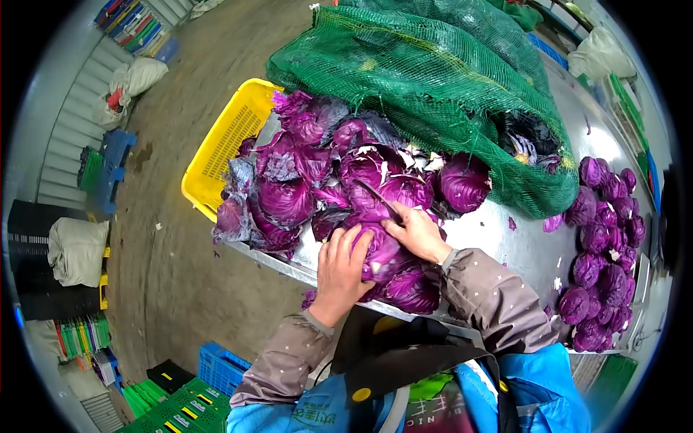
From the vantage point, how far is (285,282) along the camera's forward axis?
4.275 feet

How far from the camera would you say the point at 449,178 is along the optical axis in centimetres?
43.1

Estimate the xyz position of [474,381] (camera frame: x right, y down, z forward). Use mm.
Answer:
(153, 181, 166)

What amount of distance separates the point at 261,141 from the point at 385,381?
1.791 ft

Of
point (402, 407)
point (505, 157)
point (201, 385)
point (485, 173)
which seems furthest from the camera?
point (201, 385)

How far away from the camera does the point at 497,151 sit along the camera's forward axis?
0.292 metres

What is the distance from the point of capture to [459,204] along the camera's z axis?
1.378 feet

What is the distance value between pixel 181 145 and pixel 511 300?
2169mm

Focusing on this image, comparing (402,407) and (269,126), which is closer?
(402,407)

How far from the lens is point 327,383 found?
0.255m

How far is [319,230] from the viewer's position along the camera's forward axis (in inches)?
17.72

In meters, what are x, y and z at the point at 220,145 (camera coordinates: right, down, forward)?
(-0.545, -0.350, 0.868)

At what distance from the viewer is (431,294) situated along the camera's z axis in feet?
1.355

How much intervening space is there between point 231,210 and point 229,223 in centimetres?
3.3

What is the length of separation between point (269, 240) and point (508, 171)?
50.4 centimetres

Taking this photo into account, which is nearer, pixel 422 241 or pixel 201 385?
pixel 422 241

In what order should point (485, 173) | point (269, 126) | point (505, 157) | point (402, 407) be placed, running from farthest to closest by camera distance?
1. point (269, 126)
2. point (485, 173)
3. point (505, 157)
4. point (402, 407)

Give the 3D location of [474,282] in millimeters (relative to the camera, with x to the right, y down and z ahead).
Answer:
(178, 80, 247)

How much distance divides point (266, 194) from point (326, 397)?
15.45 inches

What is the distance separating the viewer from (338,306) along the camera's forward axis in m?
0.320

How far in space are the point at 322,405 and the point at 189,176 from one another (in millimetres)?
951

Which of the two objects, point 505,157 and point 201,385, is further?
point 201,385

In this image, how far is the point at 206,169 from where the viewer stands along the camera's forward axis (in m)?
0.866
